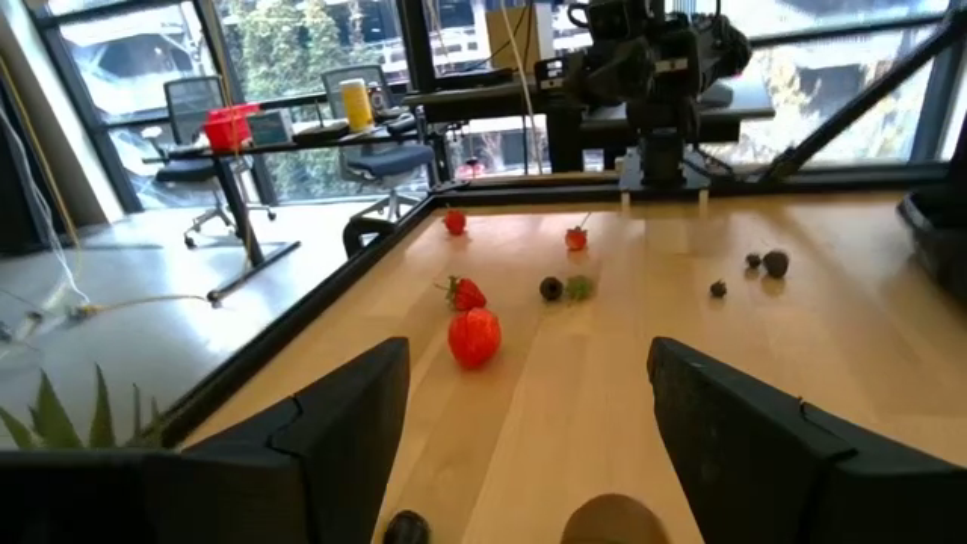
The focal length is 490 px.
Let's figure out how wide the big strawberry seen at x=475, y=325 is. ~44 millimeters.
